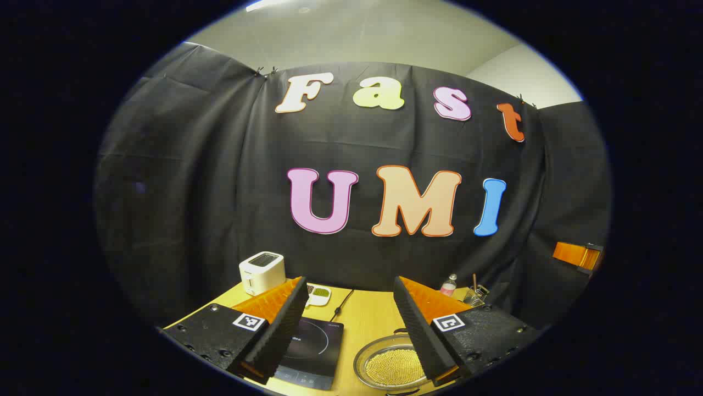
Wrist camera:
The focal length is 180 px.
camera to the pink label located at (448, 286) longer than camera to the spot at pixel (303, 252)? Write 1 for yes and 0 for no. 0
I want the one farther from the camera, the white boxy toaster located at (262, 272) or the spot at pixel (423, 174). the spot at pixel (423, 174)
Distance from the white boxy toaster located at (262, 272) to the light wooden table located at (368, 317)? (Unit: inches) 16.7 inches
